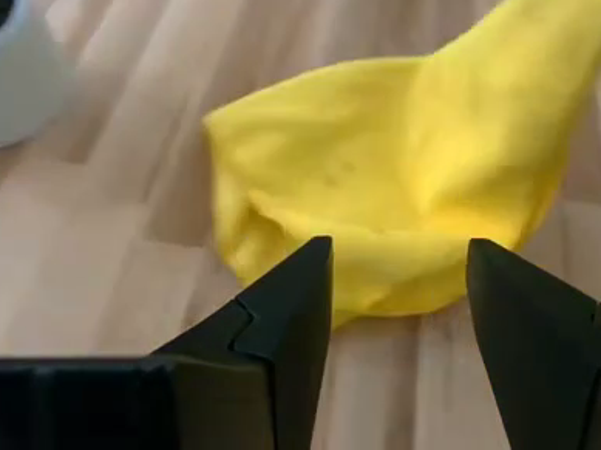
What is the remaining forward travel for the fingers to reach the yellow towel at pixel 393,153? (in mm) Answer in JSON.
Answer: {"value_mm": 214}
